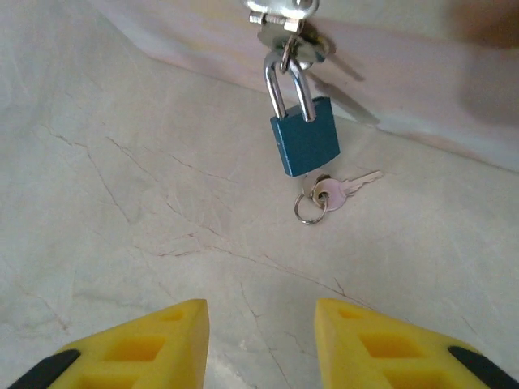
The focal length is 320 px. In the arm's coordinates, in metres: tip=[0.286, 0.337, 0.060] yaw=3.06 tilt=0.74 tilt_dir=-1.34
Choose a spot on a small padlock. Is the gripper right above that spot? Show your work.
Small padlock: pixel (304, 142)
Spot straight below the gripper: (291, 301)
Gap right in the picture ≈ 0.013 m
Gap up in the picture ≈ 0.059 m
Picture right, in the arm's axes = (cos(yaw), sin(yaw)) = (cos(3.06), sin(3.06)) = (-0.997, 0.082)
Picture up, in the arm's axes = (-sin(yaw), cos(yaw)) = (-0.082, -0.997)
Move = gap right × picture right + gap up × picture up = 0.013 × (-0.997, 0.082) + 0.059 × (-0.082, -0.997) = (-0.018, -0.058) m
Goal = tip + move = (0.286, 0.337) + (-0.018, -0.058) = (0.268, 0.279) m
Distance to move = √((-0.018)² + (-0.058)²) = 0.061 m
Lined up (within 0.02 m)? 0.061 ≥ 0.02, so no
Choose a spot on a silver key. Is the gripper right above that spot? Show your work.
Silver key: pixel (345, 188)
Spot straight below the gripper: (291, 301)
Gap right in the picture ≈ 0.026 m
Gap up in the picture ≈ 0.047 m
Picture right, in the arm's axes = (cos(yaw), sin(yaw)) = (cos(3.06), sin(3.06)) = (-0.997, 0.082)
Picture up, in the arm's axes = (-sin(yaw), cos(yaw)) = (-0.082, -0.997)
Move = gap right × picture right + gap up × picture up = 0.026 × (-0.997, 0.082) + 0.047 × (-0.082, -0.997) = (-0.030, -0.045) m
Goal = tip + move = (0.286, 0.337) + (-0.030, -0.045) = (0.256, 0.292) m
Distance to move = √((-0.030)² + (-0.045)²) = 0.054 m
Lined up (within 0.02 m)? 0.054 ≥ 0.02, so no
